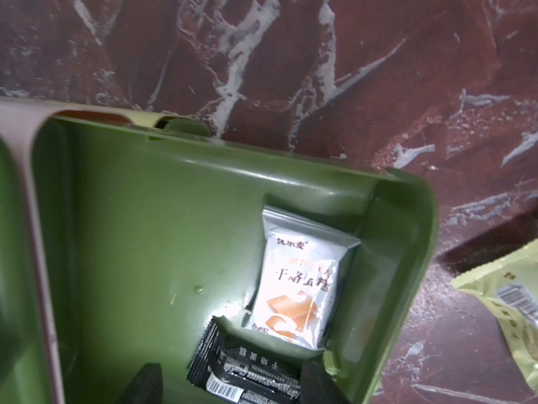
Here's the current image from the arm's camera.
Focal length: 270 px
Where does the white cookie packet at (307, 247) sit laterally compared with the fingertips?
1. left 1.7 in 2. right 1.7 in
2
